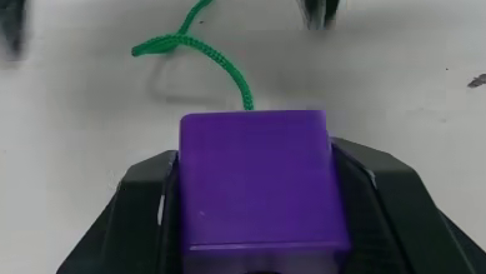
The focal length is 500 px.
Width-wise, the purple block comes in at 1.0 inches.
